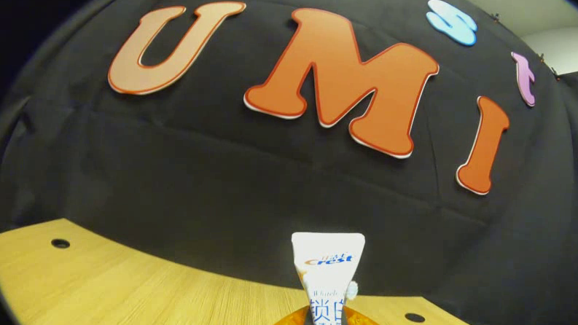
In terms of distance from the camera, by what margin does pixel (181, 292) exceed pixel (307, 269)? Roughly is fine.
25 cm
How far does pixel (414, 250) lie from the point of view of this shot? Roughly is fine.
50 cm
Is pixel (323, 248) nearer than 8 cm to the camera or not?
no
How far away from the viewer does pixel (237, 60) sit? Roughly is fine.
46 cm
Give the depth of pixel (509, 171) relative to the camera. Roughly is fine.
53 cm
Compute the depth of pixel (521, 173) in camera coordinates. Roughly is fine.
54 cm
